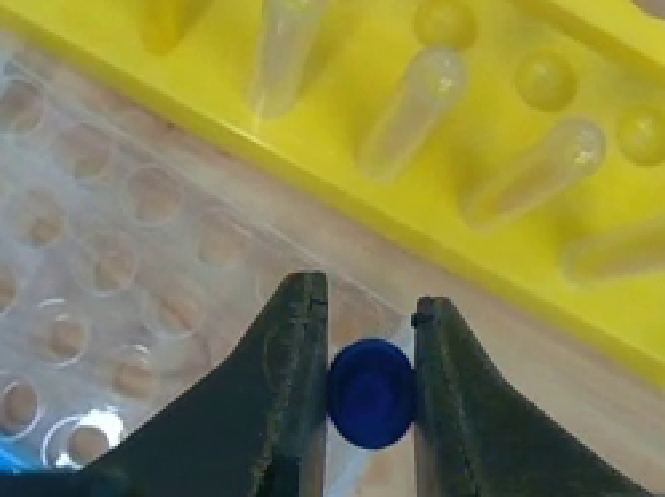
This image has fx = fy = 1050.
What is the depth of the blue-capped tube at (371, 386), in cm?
13.1
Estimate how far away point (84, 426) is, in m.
0.251
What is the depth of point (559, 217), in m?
0.281
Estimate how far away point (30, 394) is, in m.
0.250
